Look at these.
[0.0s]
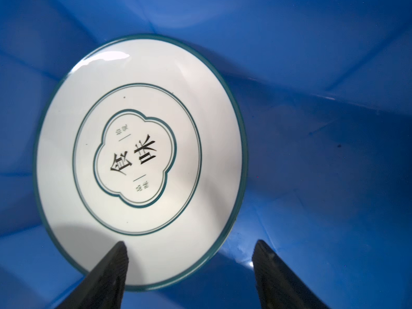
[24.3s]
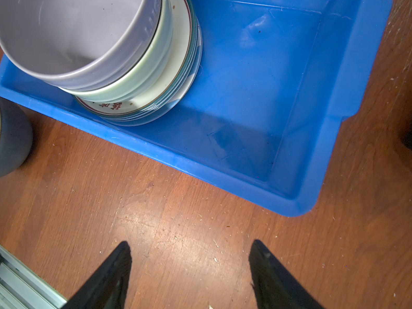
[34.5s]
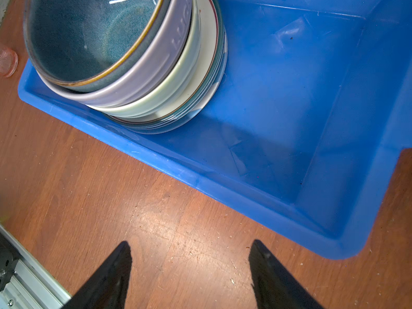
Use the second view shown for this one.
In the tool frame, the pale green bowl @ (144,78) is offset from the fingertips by four centimetres left, seven centimetres up and thirteen centimetres forward.
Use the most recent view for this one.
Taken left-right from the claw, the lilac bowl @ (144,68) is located three centimetres left.
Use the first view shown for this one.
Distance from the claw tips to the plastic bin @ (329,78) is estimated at fifteen centimetres.
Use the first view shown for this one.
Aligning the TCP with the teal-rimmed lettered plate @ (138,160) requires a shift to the left.
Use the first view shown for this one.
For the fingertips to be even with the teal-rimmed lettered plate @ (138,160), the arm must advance eight centimetres.
